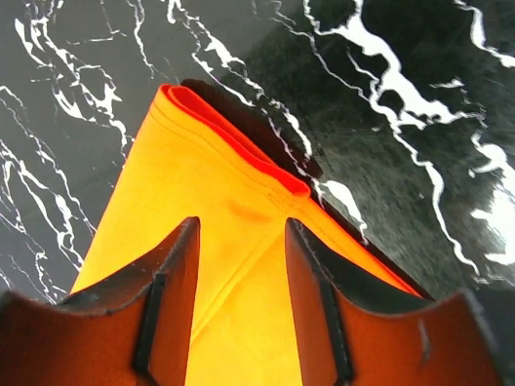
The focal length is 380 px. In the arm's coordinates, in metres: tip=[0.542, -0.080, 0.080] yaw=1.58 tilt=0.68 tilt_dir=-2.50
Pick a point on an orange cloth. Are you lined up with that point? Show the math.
Orange cloth: at (190, 167)
Going straight down, the gripper lands at: (291, 179)
Gap right in the image ≈ -0.057 m
Gap up in the image ≈ 0.001 m
Image right, in the arm's axes = (cos(yaw), sin(yaw)) = (cos(1.58), sin(1.58)) = (-0.009, 1.000)
Image up, in the arm's axes = (-sin(yaw), cos(yaw)) = (-1.000, -0.009)
Move = gap right × image right + gap up × image up = -0.057 × (-0.009, 1.000) + 0.001 × (-1.000, -0.009) = (0.000, -0.057) m
Goal = tip + move = (0.542, -0.080) + (0.000, -0.057) = (0.542, -0.137) m
Distance to move = √(0.000² + (-0.057)²) = 0.057 m
Lined up (within 0.02 m)? 0.057 ≥ 0.02, so no
